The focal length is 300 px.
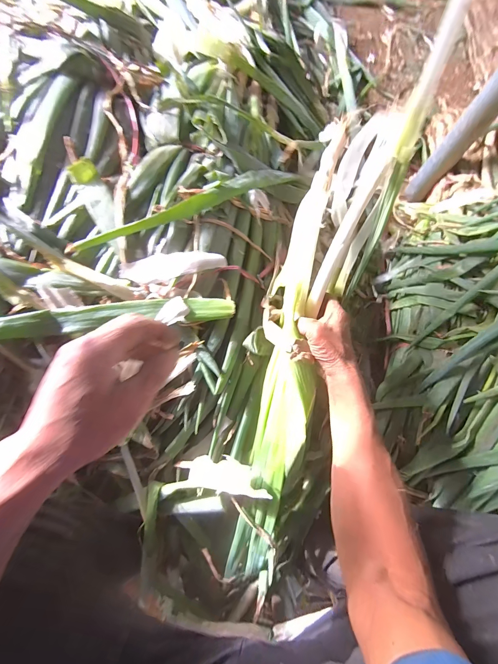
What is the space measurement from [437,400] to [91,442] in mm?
560

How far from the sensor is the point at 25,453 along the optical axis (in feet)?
0.626

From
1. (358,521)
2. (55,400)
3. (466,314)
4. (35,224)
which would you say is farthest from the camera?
(466,314)

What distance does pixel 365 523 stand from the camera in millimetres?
311

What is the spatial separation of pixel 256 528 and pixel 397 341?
478 mm

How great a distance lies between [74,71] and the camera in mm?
516

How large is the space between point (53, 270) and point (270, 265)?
1.132 feet

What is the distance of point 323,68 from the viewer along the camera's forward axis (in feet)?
2.861

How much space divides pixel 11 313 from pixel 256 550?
50.4cm

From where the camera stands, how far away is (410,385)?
0.589 m

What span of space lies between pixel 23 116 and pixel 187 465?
0.623 metres

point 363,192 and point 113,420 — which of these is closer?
point 113,420

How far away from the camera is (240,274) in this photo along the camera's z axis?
505 millimetres

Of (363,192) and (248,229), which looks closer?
(363,192)

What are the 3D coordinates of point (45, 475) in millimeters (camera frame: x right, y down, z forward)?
(-132, 93, 192)

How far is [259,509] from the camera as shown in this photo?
18.01 inches

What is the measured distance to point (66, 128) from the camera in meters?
0.482

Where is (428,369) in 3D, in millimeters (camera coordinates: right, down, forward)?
(345, 71, 568)

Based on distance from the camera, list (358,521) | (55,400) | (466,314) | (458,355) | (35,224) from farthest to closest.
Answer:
(466,314) > (458,355) > (35,224) > (358,521) > (55,400)

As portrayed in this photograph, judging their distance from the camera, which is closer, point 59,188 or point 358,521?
point 358,521

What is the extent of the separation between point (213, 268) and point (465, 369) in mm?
478

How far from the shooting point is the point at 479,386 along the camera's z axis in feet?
1.761

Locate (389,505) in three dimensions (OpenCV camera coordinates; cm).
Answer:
(14.9, 18.3, 31.3)
